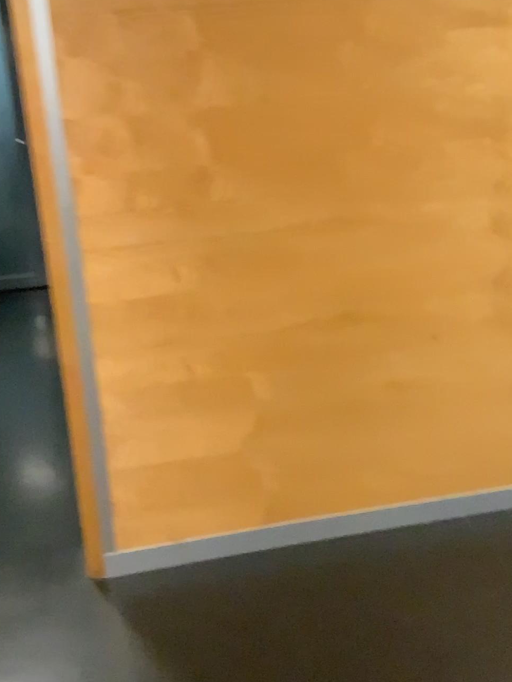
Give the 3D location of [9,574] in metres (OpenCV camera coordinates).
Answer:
(-0.72, 0.68, 2.49)

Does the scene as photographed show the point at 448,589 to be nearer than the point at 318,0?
No

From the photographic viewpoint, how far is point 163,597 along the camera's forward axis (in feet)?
7.69

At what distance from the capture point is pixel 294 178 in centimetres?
227

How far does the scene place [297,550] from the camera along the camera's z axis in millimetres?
2521

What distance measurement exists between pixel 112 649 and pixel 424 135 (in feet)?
5.20

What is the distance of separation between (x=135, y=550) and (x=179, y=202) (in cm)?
103

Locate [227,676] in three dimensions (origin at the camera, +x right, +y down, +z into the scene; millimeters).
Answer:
(-68, 789, 2029)

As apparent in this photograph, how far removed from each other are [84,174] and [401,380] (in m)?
1.10

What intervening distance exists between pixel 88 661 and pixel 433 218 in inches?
58.5

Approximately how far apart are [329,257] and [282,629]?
0.99 metres

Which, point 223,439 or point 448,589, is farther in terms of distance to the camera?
point 223,439

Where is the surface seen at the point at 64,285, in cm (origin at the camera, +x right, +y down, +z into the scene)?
(-51, -15, 223)

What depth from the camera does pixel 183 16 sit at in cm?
208

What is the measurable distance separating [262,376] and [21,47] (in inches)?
42.8

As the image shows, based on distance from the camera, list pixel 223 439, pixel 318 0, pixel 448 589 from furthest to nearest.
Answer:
pixel 223 439 > pixel 448 589 > pixel 318 0

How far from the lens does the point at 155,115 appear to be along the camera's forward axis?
2.14 m

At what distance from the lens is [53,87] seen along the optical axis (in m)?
2.06

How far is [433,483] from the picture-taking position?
2.66 m

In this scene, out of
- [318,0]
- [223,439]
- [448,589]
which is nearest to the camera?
[318,0]

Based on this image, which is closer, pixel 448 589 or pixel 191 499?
pixel 448 589

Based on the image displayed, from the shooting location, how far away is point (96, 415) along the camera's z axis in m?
2.34

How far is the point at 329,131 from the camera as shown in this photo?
7.39ft
